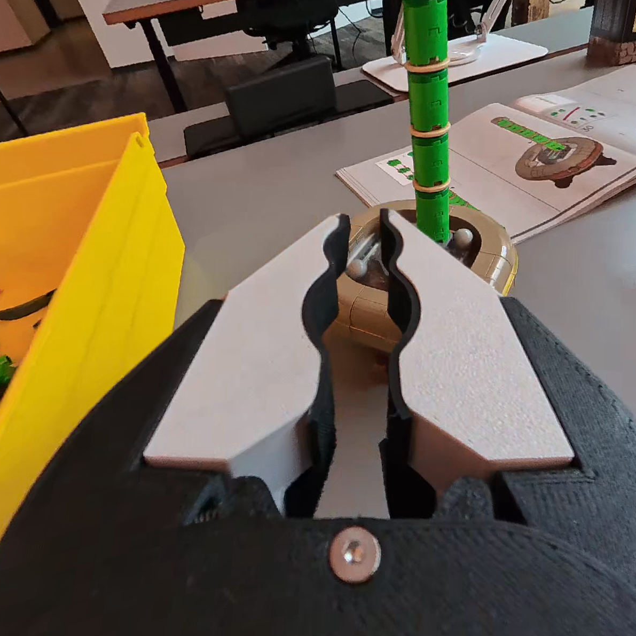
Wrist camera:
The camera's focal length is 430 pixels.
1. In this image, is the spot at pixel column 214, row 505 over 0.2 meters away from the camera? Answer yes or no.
No
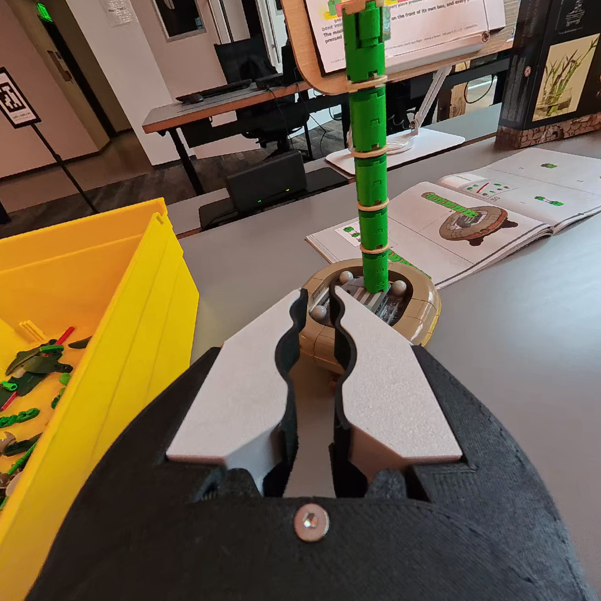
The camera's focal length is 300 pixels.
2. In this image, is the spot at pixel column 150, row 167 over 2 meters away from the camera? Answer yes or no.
Yes
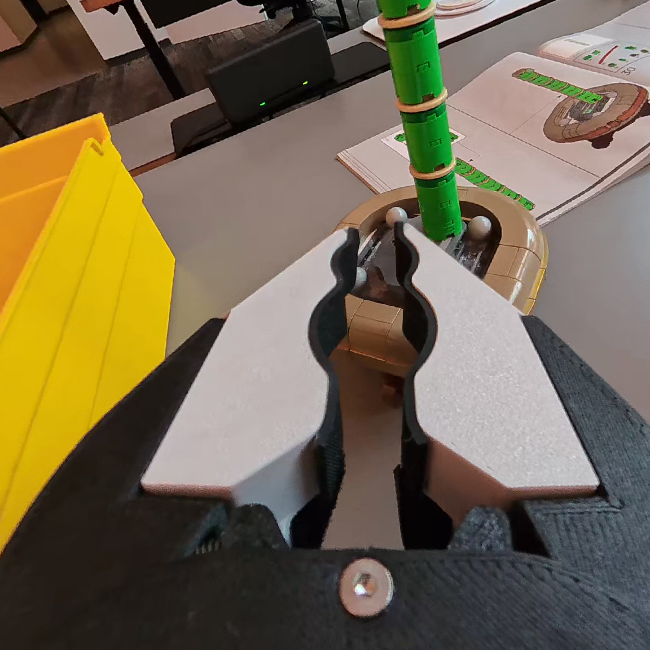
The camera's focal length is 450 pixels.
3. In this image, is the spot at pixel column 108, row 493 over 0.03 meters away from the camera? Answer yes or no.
Yes
